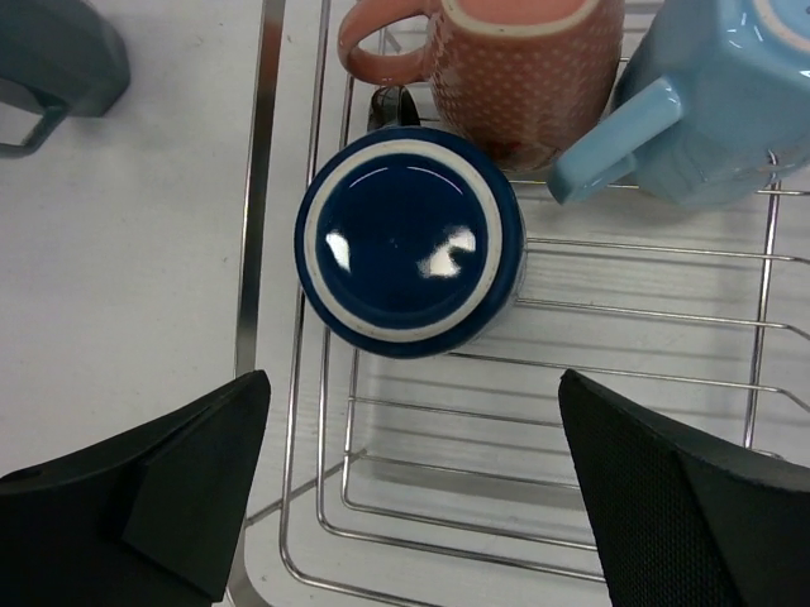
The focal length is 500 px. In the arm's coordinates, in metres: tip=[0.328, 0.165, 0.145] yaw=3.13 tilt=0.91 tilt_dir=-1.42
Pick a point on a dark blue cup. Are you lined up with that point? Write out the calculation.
Dark blue cup: at (411, 234)
Where the gripper would land if lowered straight down: (425, 364)
Offset right in the picture ≈ -0.005 m
Offset up in the picture ≈ 0.045 m
Picture right, in the arm's axes = (cos(yaw), sin(yaw)) = (cos(3.13), sin(3.13)) = (-1.000, 0.012)
Picture up, in the arm's axes = (-sin(yaw), cos(yaw)) = (-0.012, -1.000)
Move = offset right × picture right + offset up × picture up = -0.005 × (-1.000, 0.012) + 0.045 × (-0.012, -1.000) = (0.004, -0.045) m
Target = tip + move = (0.328, 0.165) + (0.004, -0.045) = (0.332, 0.120) m
Length of the move = √(0.004² + (-0.045)²) = 0.045 m
Lined up (within 0.02 m)? 0.045 ≥ 0.02, so no
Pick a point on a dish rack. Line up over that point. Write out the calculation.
Dish rack: at (676, 306)
Where the gripper would land if lowered straight down: (425, 364)
Offset right in the picture ≈ 0.112 m
Offset up in the picture ≈ 0.021 m
Picture right, in the arm's axes = (cos(yaw), sin(yaw)) = (cos(3.13), sin(3.13)) = (-1.000, 0.012)
Picture up, in the arm's axes = (-sin(yaw), cos(yaw)) = (-0.012, -1.000)
Move = offset right × picture right + offset up × picture up = 0.112 × (-1.000, 0.012) + 0.021 × (-0.012, -1.000) = (-0.112, -0.020) m
Target = tip + move = (0.328, 0.165) + (-0.112, -0.020) = (0.216, 0.145) m
Length of the move = √((-0.112)² + (-0.020)²) = 0.114 m
Already lined up (within 0.02 m)? 0.114 ≥ 0.02, so no
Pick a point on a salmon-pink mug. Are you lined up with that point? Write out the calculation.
Salmon-pink mug: at (519, 72)
Where the gripper would land if lowered straight down: (425, 364)
Offset right in the picture ≈ 0.033 m
Offset up in the picture ≈ 0.094 m
Picture right, in the arm's axes = (cos(yaw), sin(yaw)) = (cos(3.13), sin(3.13)) = (-1.000, 0.012)
Picture up, in the arm's axes = (-sin(yaw), cos(yaw)) = (-0.012, -1.000)
Move = offset right × picture right + offset up × picture up = 0.033 × (-1.000, 0.012) + 0.094 × (-0.012, -1.000) = (-0.034, -0.094) m
Target = tip + move = (0.328, 0.165) + (-0.034, -0.094) = (0.294, 0.071) m
Length of the move = √((-0.034)² + (-0.094)²) = 0.100 m
Lined up (within 0.02 m)? 0.100 ≥ 0.02, so no
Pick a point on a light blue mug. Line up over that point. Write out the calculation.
Light blue mug: at (710, 120)
Where the gripper would land if lowered straight down: (425, 364)
Offset right in the picture ≈ 0.089 m
Offset up in the picture ≈ 0.075 m
Picture right, in the arm's axes = (cos(yaw), sin(yaw)) = (cos(3.13), sin(3.13)) = (-1.000, 0.012)
Picture up, in the arm's axes = (-sin(yaw), cos(yaw)) = (-0.012, -1.000)
Move = offset right × picture right + offset up × picture up = 0.089 × (-1.000, 0.012) + 0.075 × (-0.012, -1.000) = (-0.090, -0.074) m
Target = tip + move = (0.328, 0.165) + (-0.090, -0.074) = (0.238, 0.091) m
Length of the move = √((-0.090)² + (-0.074)²) = 0.117 m
Already lined up (within 0.02 m)? 0.117 ≥ 0.02, so no
